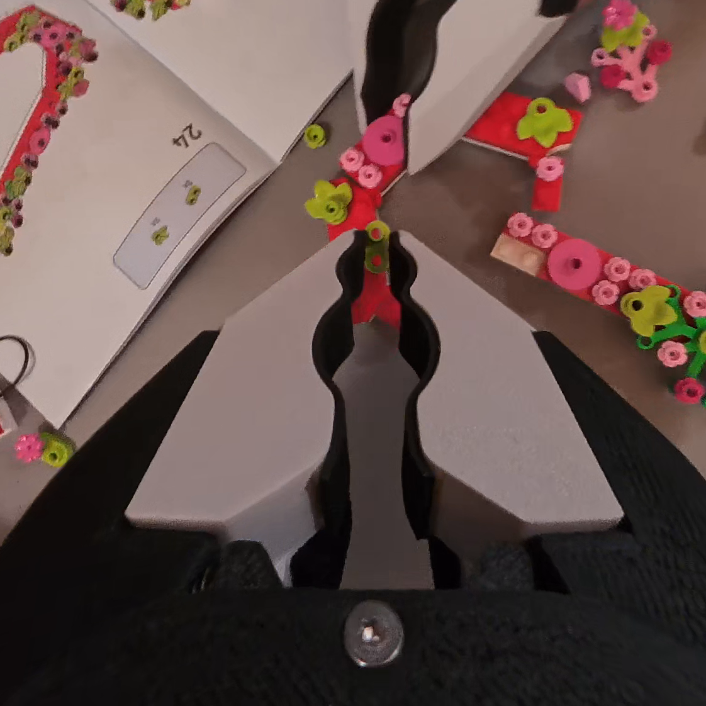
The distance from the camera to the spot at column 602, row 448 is seven centimetres.
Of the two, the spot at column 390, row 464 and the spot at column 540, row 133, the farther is the spot at column 390, row 464.
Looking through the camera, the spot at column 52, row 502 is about seven centimetres away.
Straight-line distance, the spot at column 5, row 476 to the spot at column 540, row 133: twenty-two centimetres.
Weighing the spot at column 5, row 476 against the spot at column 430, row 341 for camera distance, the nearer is the spot at column 430, row 341.
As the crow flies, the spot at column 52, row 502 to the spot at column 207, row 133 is fourteen centimetres.
